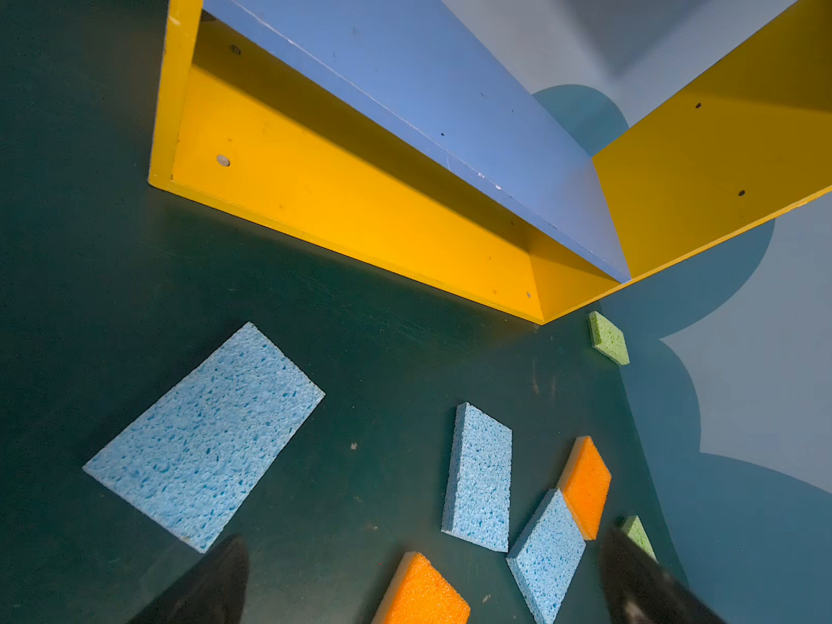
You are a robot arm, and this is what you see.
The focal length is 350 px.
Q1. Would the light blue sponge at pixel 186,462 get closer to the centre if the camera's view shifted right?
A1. no

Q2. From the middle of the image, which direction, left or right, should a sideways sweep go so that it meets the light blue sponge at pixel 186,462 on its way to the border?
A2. left

